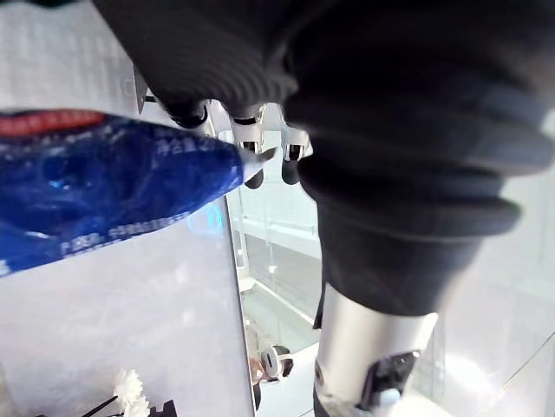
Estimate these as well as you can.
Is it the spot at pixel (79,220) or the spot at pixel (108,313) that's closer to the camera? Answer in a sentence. In this photo, of the spot at pixel (79,220) and the spot at pixel (108,313), the one closer to the camera is the spot at pixel (79,220).
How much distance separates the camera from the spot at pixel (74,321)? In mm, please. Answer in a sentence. In this image, the depth of the spot at pixel (74,321) is roughly 306 mm.
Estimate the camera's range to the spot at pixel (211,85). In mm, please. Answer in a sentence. From where the picture was taken, the spot at pixel (211,85) is about 72 mm away.
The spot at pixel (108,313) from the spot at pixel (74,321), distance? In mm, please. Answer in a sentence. Between the spot at pixel (108,313) and the spot at pixel (74,321), the distance is 35 mm.
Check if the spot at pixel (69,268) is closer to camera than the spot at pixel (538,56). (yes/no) no
